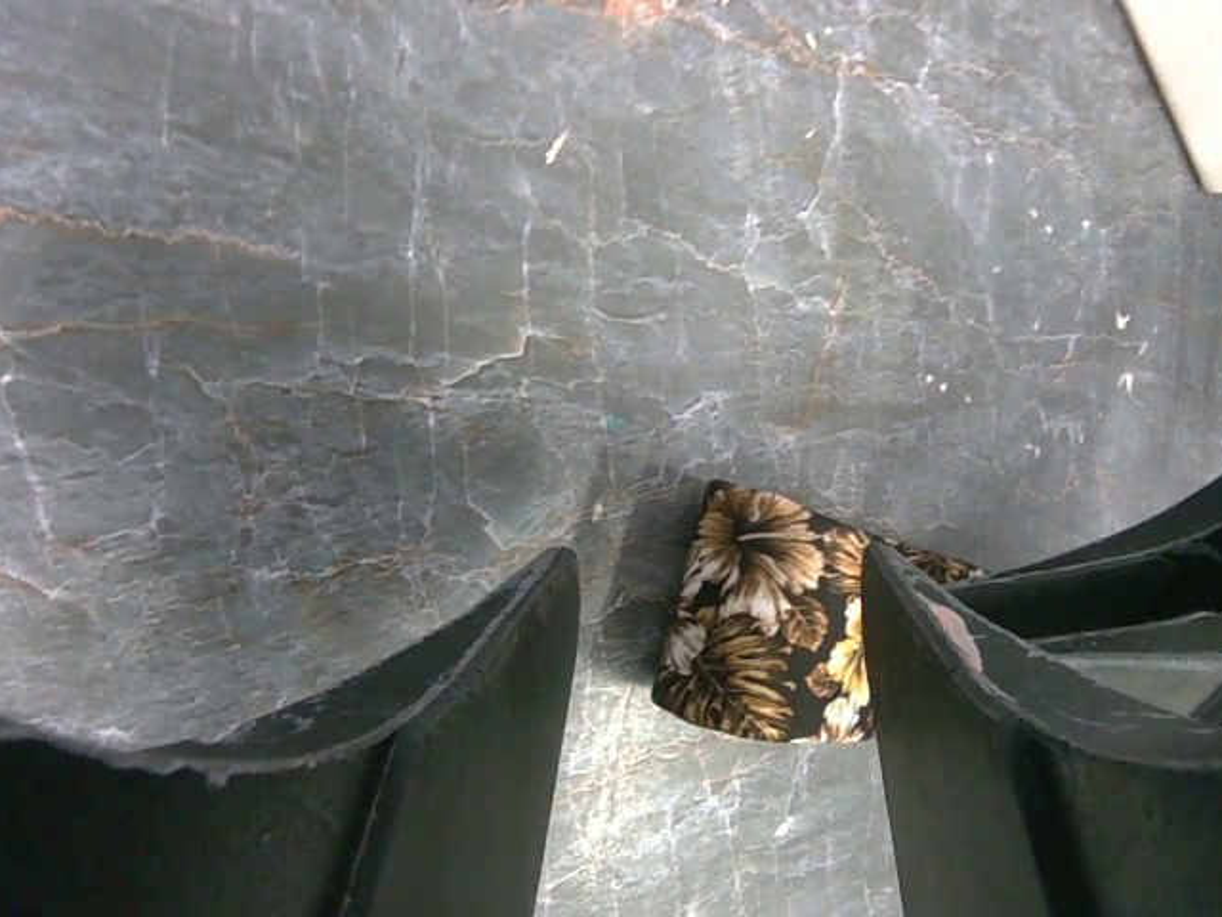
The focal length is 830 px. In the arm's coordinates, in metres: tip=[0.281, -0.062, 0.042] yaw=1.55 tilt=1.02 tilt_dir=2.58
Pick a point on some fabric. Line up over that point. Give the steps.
Fabric: pixel (762, 677)
Where the gripper would land: (615, 542)
Error right in the picture ≈ 0.012 m
Error up in the picture ≈ -0.024 m
Picture right, in the arm's axes = (cos(yaw), sin(yaw)) = (cos(1.55), sin(1.55)) = (0.021, 1.000)
Picture up, in the arm's axes = (-sin(yaw), cos(yaw)) = (-1.000, 0.021)
Move = error right × picture right + error up × picture up = 0.012 × (0.021, 1.000) + (-0.024) × (-1.000, 0.021) = (0.024, 0.011) m
Target = tip + move = (0.281, -0.062) + (0.024, 0.011) = (0.305, -0.051) m
Distance to move = √(0.024² + 0.011²) = 0.026 m
Lined up to begin with (within 0.02 m)? 0.026 ≥ 0.02, so no
